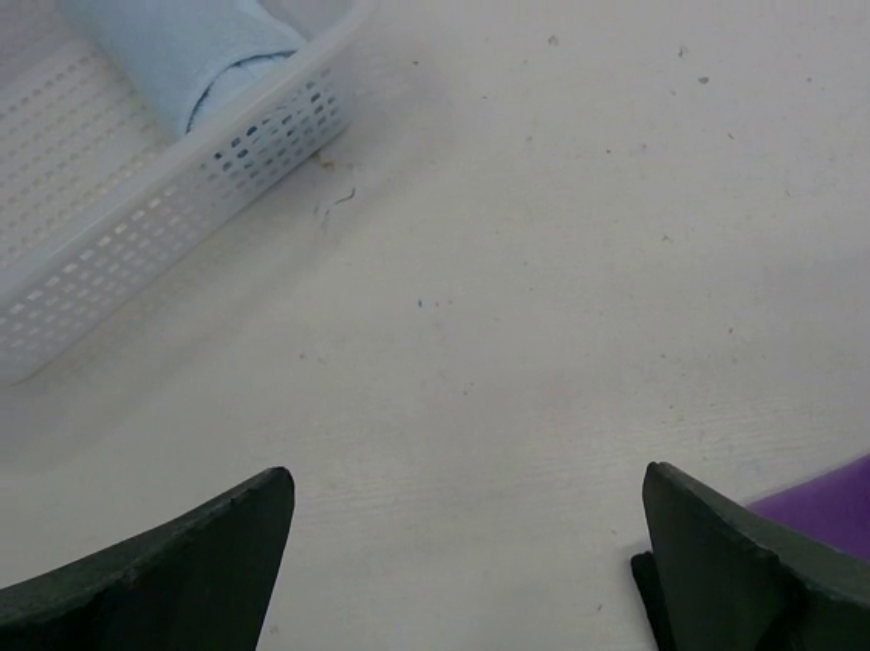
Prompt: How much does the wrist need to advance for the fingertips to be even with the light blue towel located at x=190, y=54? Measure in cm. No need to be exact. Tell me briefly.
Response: About 28 cm along the axis.

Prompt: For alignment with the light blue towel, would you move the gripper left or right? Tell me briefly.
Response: Going by the photo, left.

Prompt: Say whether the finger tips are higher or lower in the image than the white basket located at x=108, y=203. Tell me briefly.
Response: In the image, the finger tips appear lower than the white basket located at x=108, y=203.

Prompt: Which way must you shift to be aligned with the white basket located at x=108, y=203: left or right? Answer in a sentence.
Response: I'd say left.

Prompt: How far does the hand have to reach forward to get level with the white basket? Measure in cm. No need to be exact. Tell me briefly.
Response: 17 cm from the fingertips.

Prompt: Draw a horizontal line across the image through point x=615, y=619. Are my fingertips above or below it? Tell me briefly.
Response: In the image, the fingertips are above point x=615, y=619.

